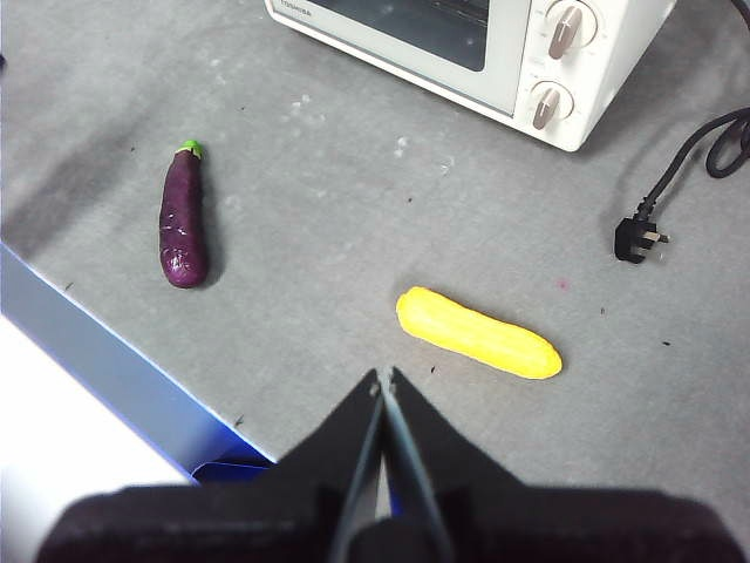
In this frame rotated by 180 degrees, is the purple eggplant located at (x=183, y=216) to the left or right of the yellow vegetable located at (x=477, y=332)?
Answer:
Right
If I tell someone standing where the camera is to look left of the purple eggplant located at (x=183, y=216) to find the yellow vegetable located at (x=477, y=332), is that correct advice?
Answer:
No
